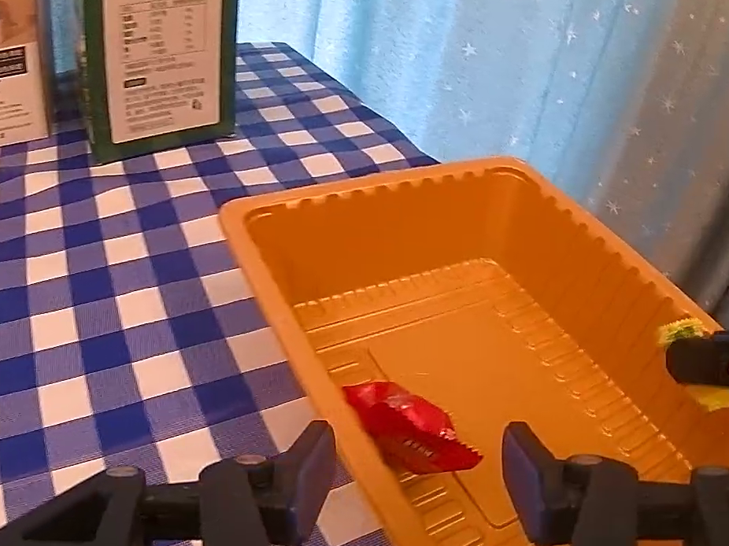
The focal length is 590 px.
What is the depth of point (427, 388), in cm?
31.5
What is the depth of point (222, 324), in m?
0.32
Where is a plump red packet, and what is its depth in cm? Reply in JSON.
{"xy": [408, 426], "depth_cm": 22.4}
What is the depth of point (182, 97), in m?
0.43
